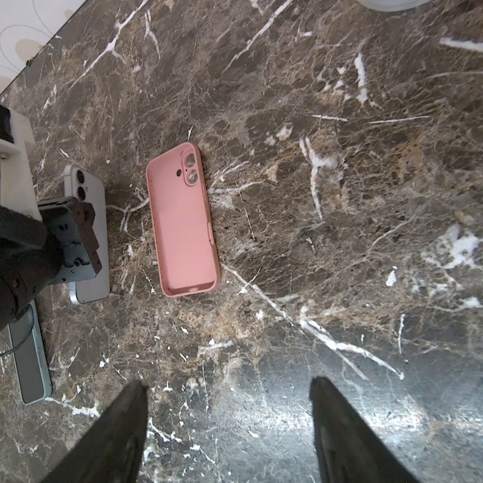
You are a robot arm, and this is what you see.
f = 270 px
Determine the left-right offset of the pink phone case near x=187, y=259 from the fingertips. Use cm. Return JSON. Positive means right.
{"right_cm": -4.6}

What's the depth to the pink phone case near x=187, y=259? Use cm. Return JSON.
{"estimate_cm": 29.4}

